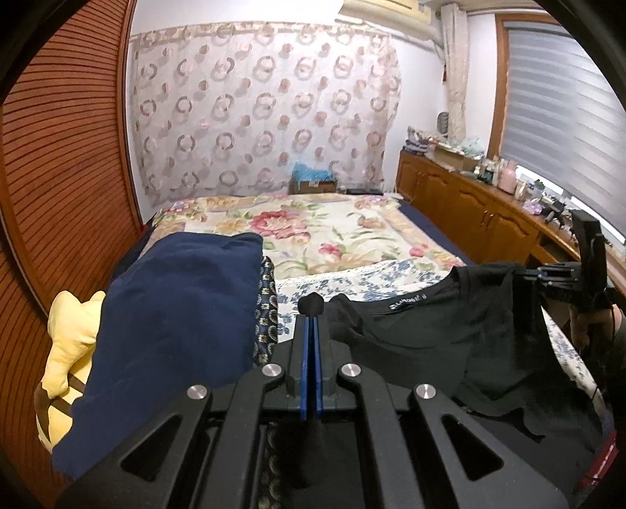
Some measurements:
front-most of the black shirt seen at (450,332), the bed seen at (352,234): The black shirt
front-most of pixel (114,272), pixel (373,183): Pixel (114,272)
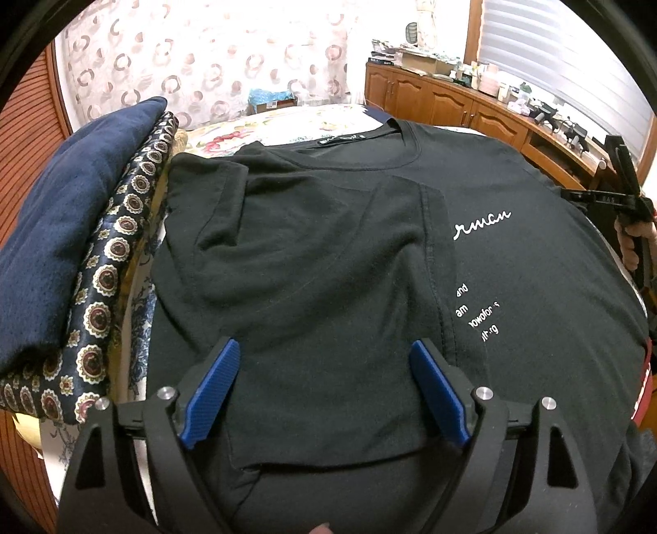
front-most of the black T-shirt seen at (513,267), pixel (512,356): Pixel (512,356)
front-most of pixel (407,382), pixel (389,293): Pixel (407,382)
